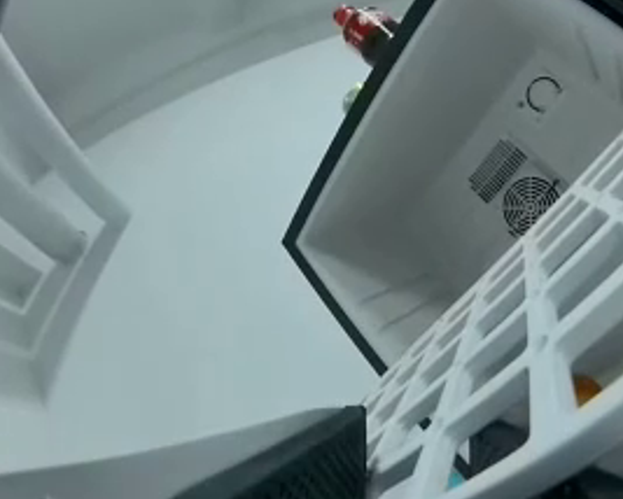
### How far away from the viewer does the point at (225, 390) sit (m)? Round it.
That's 0.91 metres.

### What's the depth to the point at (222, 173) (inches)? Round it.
The depth is 52 inches.

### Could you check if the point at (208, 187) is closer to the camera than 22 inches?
no

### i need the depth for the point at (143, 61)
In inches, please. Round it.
Maybe 79 inches.

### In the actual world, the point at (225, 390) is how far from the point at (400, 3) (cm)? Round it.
221 centimetres or so.

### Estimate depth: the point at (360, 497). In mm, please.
That's 102 millimetres.

